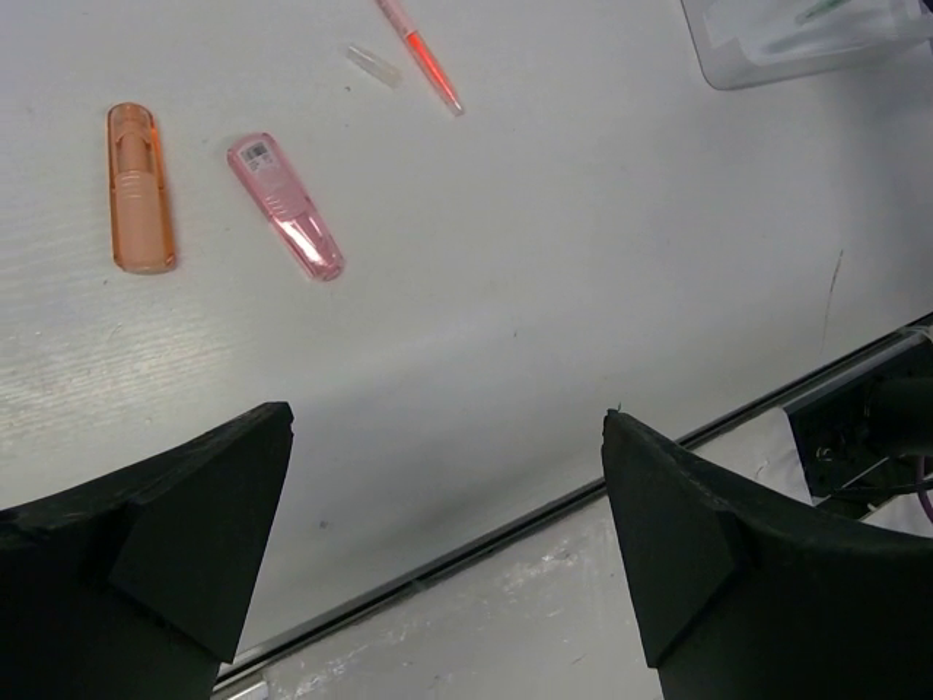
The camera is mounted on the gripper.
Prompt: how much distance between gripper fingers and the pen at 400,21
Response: 30.0 cm.

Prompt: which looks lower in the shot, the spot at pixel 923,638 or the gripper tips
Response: The spot at pixel 923,638.

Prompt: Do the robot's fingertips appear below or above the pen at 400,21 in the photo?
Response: Below.

